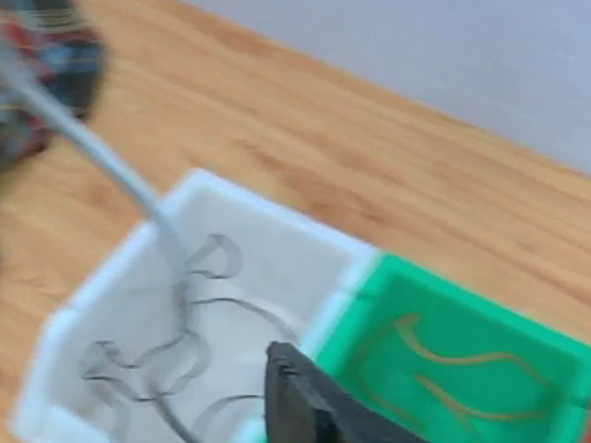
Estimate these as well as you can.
From the camera, how far is pixel (367, 412)? Round it.
11 centimeters
Where along the depth axis is pixel (450, 186), counting from the camera? Round it.
59 centimeters
hey which is further back, pixel (115, 67) or pixel (410, 269)
Pixel (115, 67)
Does pixel (175, 225) lie beyond 90 centimeters of the camera? Answer yes or no.
No
Tell which is farther away: pixel (191, 73) or pixel (486, 251).
Pixel (191, 73)
How far would I have to move to get from pixel (115, 67) to pixel (175, 225) in a straight line? Round it.
26 centimeters
need distance pixel (450, 186) to pixel (191, 73)
Round it.
23 centimeters
